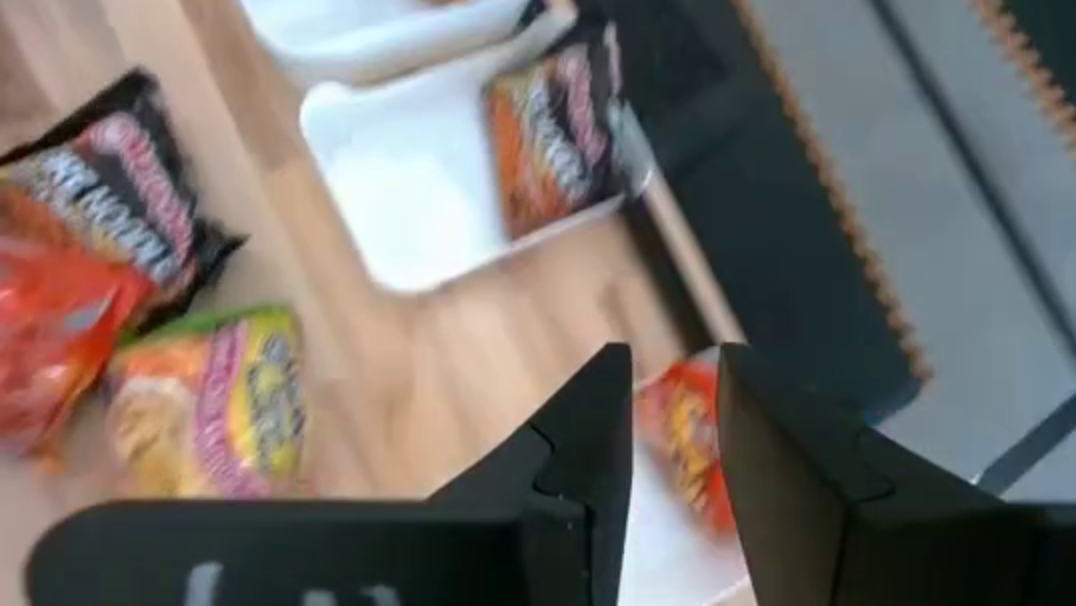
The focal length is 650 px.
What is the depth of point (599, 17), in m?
0.431
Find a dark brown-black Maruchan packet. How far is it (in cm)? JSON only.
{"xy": [91, 189], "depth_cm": 37.4}
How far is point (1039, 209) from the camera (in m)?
1.843
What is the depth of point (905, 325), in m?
1.614
